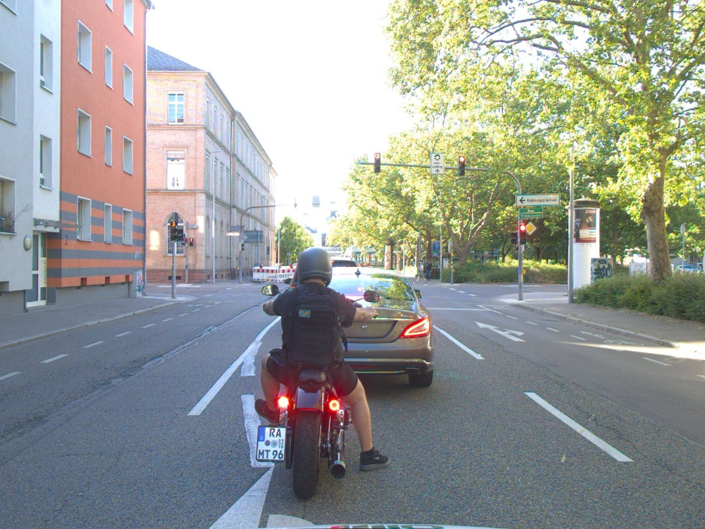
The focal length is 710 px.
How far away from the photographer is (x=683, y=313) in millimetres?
18453

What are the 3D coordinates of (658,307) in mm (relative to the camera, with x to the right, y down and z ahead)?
(8553, 1153, 19917)

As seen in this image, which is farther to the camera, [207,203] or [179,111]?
[179,111]

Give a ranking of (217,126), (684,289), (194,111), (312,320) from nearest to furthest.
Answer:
(312,320) < (684,289) < (194,111) < (217,126)

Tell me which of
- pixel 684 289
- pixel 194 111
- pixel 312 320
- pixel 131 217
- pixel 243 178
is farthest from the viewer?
pixel 243 178

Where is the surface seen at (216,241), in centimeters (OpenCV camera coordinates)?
(-1027, -165, 5359)

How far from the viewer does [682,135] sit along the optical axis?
21769mm

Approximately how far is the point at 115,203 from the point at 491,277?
3267 centimetres

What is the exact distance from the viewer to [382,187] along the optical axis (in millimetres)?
71112

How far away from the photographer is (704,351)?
13.4 metres

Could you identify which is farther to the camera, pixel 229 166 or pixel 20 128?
pixel 229 166

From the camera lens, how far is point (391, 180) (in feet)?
231

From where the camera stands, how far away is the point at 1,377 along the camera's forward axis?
9.82 meters

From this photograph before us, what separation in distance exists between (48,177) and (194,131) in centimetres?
2761

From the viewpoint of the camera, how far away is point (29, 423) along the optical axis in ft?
23.1

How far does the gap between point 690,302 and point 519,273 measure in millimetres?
32927

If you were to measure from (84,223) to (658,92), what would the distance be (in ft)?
60.0

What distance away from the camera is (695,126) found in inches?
828

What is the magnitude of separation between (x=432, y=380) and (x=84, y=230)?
18.9 meters

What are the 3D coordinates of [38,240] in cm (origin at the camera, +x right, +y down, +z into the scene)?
(-935, -69, 2117)

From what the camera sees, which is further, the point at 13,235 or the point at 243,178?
the point at 243,178

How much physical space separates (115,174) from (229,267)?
108ft

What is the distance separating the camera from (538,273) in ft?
171
